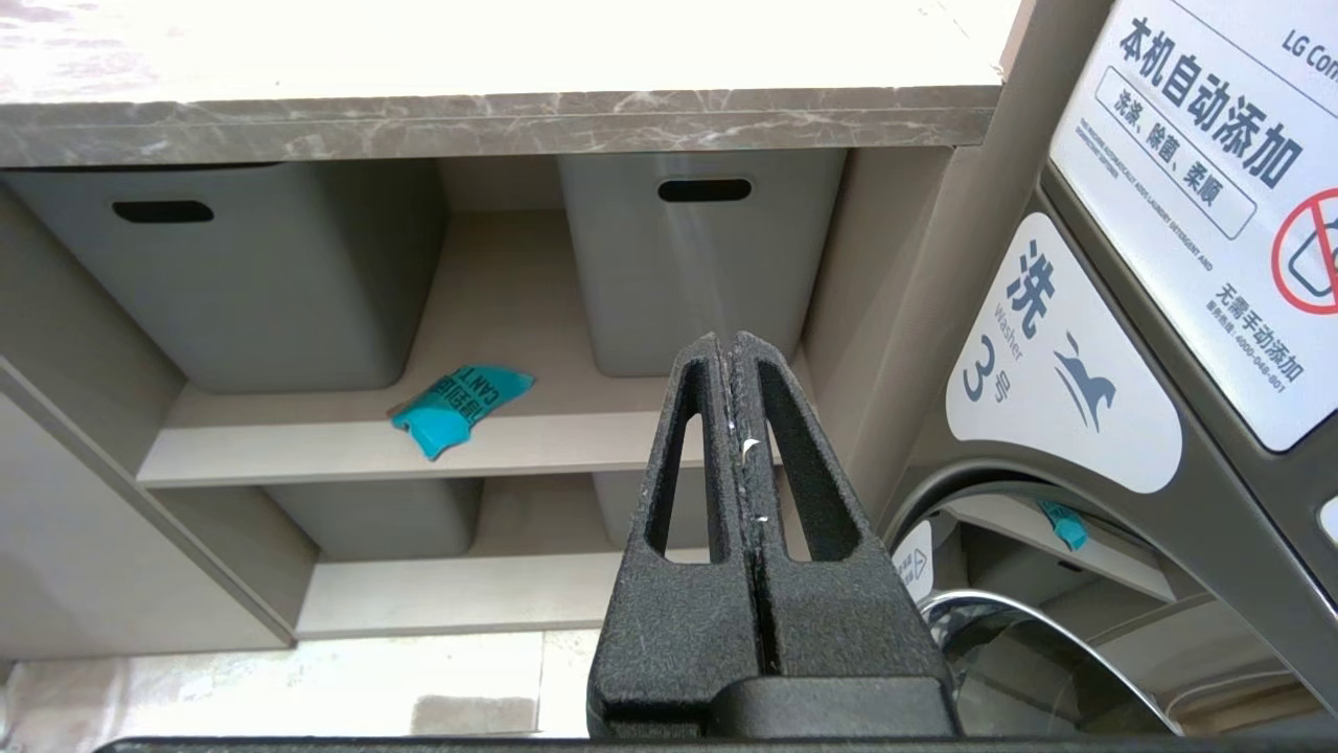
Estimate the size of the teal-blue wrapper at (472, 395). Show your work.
Actual span ~ 12.5 cm
Edges: (413, 438), (508, 370)
Apparent span = sqrt((508 - 413)**2 + (438 - 370)**2) = 117 px
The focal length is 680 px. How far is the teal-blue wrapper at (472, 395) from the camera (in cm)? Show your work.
Distance from the camera = focal length * actual span / apparent span = 680 * 12.5 / 117 = 72.6 cm
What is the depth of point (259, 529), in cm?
89.0
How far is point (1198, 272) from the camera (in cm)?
23.8
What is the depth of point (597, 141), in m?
0.380
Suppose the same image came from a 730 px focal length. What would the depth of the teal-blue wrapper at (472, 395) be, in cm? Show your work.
Distance from the camera = focal length * actual span / apparent span = 730 * 12.5 / 117 = 78.0 cm
